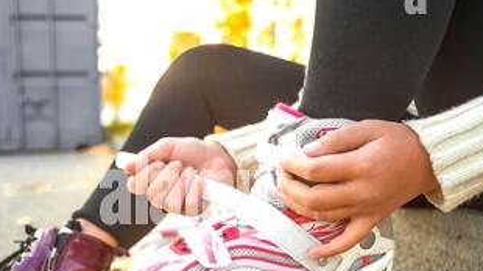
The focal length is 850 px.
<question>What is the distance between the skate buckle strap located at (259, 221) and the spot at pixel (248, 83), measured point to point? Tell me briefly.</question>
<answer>Around 0.258 m.</answer>
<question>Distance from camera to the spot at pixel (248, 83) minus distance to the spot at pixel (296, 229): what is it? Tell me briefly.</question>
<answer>By about 0.208 m.</answer>
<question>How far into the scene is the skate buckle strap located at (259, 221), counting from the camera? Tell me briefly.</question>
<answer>0.819 m.</answer>
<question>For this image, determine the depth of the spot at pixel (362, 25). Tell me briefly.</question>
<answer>About 0.770 m from the camera.</answer>
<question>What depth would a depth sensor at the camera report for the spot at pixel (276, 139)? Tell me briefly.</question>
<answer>Approximately 0.819 m.</answer>
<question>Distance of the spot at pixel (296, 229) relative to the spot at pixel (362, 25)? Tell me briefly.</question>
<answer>About 0.197 m, straight-line.</answer>
